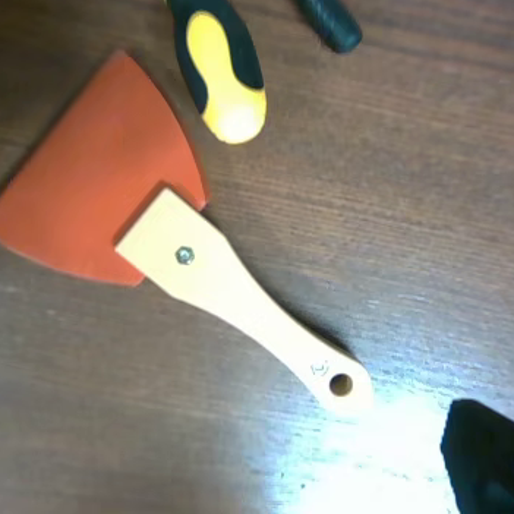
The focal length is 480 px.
aim check on the scraper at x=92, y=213, tolerance 30 mm
1: No
2: Yes
1
Along the gripper's forward direction, how far do the fingertips have left to the scraper?
1: 116 mm
2: 60 mm
3: 223 mm
4: 31 mm
1
